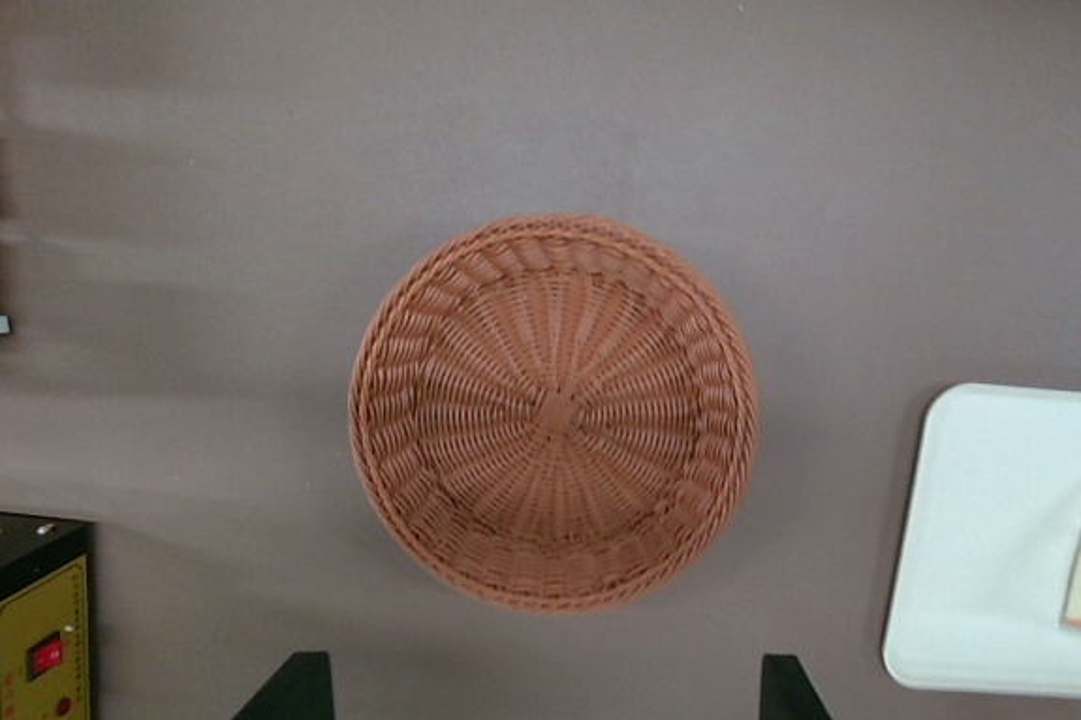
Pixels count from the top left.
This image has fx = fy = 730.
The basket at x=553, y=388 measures 290 millimeters across.
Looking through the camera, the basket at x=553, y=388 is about 563 millimeters away.
